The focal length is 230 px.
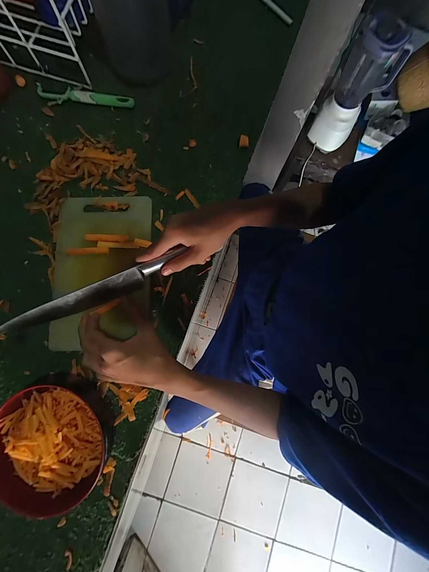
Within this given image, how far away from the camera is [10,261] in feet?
1.198

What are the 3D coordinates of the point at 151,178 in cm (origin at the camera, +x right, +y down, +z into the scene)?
(-10.9, -18.2, 40.2)

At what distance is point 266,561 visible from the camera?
1164mm

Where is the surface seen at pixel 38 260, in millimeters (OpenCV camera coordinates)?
(-283, -40, 365)

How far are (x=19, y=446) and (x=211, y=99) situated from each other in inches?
24.05

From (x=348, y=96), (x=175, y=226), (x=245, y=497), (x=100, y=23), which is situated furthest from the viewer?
(x=245, y=497)

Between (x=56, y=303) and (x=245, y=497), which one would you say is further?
(x=245, y=497)

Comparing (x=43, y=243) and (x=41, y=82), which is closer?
(x=43, y=243)

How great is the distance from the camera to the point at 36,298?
351mm

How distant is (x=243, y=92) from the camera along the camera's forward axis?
1.539ft

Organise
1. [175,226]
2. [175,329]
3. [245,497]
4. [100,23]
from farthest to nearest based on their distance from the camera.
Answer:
[245,497] > [100,23] > [175,329] > [175,226]

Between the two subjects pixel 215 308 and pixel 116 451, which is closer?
pixel 116 451

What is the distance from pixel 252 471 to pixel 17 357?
138.0cm

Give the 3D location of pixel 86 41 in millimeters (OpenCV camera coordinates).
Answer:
(-237, -445, 436)

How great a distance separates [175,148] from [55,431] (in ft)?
1.522

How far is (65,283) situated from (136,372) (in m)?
0.184

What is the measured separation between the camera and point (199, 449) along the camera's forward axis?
124.1 centimetres

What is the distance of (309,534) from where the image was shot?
121.5 centimetres

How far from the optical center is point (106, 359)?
0.283m

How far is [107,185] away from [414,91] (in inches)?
55.79

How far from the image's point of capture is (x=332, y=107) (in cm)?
94.5

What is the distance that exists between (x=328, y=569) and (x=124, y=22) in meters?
2.218

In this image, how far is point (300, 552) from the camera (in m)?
1.194
